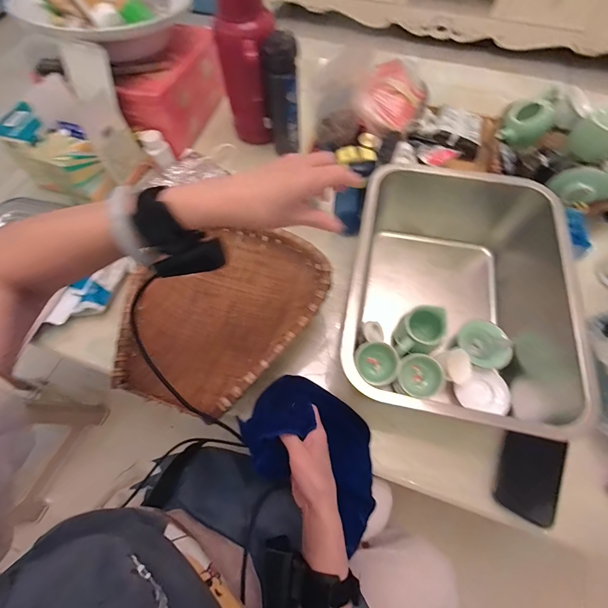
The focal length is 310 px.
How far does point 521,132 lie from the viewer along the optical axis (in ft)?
2.04

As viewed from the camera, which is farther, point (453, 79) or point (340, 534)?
point (453, 79)

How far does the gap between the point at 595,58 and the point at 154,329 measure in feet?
8.61

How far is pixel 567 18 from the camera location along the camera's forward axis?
1.60 m

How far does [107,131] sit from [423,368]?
726mm

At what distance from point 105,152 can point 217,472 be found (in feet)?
2.17

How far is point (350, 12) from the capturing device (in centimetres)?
180.4

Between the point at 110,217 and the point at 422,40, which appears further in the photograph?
the point at 422,40

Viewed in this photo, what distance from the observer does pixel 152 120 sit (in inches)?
26.06

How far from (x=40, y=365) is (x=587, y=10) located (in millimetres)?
2905

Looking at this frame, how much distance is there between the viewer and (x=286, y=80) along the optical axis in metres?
0.60

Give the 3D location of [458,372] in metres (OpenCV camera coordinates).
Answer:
(0.236, 0.105, 0.470)

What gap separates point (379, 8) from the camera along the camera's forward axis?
1770mm

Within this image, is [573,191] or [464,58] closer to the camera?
[573,191]

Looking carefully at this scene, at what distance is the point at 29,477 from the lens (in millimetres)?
781

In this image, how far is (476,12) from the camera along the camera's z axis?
1.81m

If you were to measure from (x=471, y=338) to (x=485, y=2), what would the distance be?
2.37 m

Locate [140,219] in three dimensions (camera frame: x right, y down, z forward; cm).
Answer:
(-14.0, -7.3, 26.4)

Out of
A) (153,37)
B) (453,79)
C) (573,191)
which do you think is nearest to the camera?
(573,191)

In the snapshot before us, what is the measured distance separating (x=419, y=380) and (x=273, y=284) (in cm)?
28.3

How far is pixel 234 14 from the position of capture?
0.57 metres

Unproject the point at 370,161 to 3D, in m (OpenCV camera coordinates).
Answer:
(0.110, -0.234, 0.506)

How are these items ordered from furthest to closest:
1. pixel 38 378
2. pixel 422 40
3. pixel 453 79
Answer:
pixel 422 40, pixel 453 79, pixel 38 378
